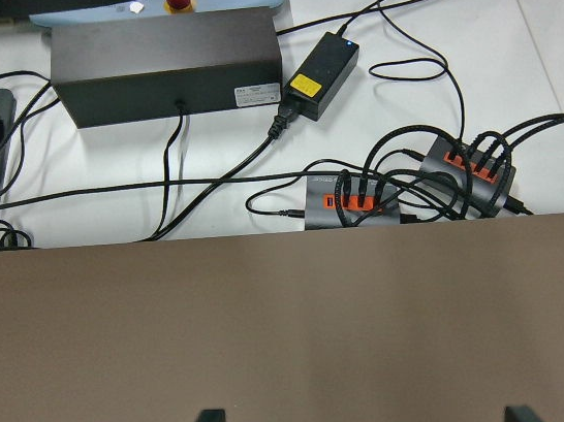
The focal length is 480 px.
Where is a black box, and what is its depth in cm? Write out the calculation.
Pixel: (120, 71)
Opposite edges: (51, 79), (279, 51)
Apparent size = √((279 − 51)² + (79 − 51)²) = 230 px
Real size ≈ 20.8 cm
Distance from the camera = focal length × real size ÷ apparent size = 480 × 20.8 ÷ 230 = 43.4 cm
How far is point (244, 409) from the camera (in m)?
0.33
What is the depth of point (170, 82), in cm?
45.6
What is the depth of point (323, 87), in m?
0.50
